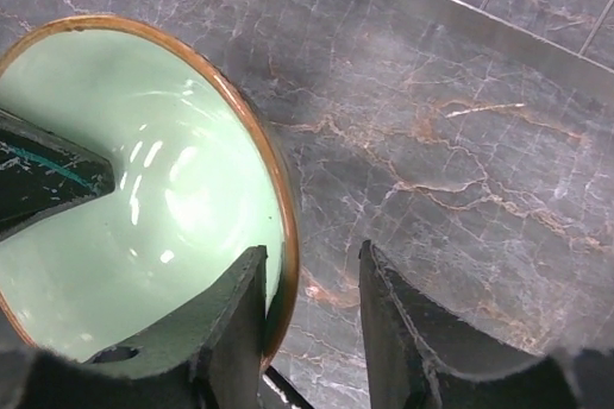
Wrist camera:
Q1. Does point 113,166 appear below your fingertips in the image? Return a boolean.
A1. False.

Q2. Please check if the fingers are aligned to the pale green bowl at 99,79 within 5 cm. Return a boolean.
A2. false

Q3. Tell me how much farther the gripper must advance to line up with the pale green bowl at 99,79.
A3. The remaining forward travel before the fingers are even with the pale green bowl at 99,79 is 4.6 cm.

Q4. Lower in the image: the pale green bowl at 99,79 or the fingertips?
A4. In the image, the fingertips appear lower than the pale green bowl at 99,79.

